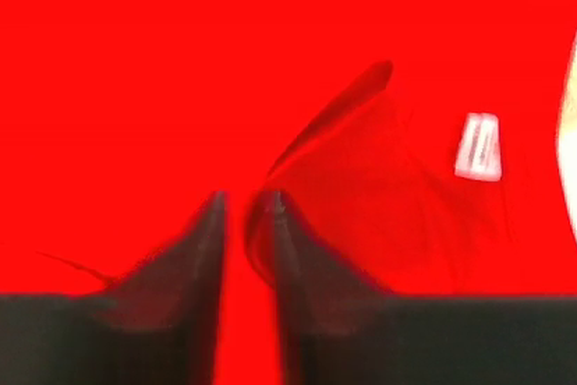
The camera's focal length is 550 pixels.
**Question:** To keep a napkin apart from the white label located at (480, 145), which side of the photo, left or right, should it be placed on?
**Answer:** left

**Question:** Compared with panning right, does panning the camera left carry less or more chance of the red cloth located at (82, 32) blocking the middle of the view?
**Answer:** more

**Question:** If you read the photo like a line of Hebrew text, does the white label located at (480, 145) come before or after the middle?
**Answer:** before

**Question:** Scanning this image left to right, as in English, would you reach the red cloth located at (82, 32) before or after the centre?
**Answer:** before

